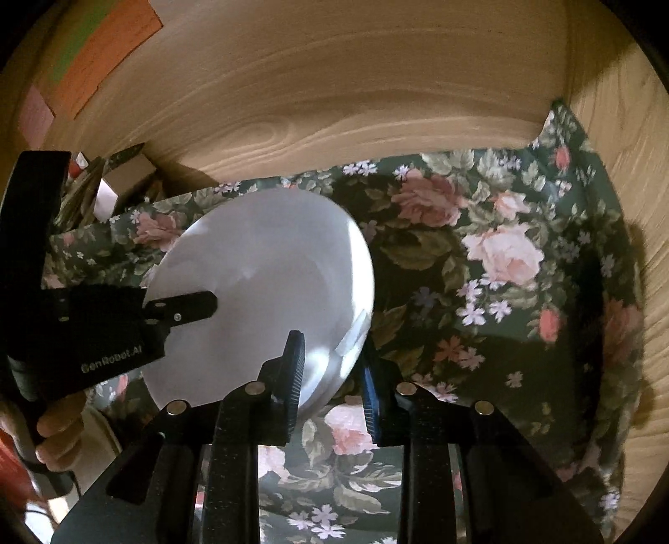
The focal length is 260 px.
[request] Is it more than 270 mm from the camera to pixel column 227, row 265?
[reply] no
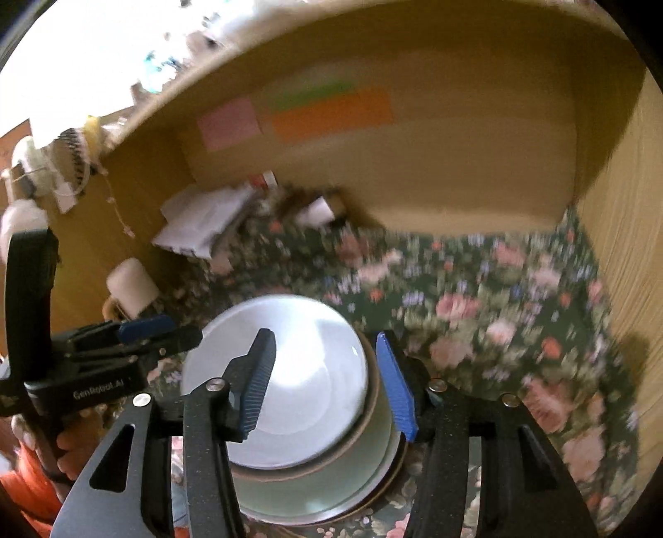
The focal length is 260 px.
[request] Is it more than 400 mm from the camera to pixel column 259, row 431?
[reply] no
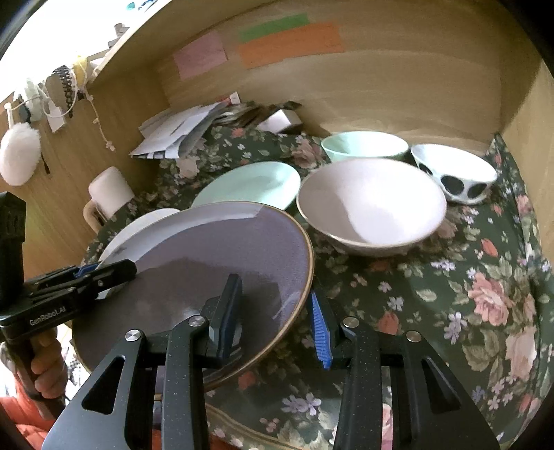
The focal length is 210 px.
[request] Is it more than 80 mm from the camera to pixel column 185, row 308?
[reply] yes
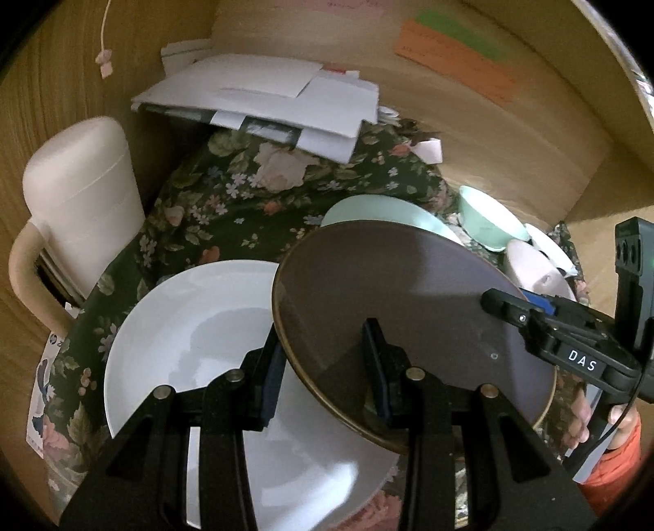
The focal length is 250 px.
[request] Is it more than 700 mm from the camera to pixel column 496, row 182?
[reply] no
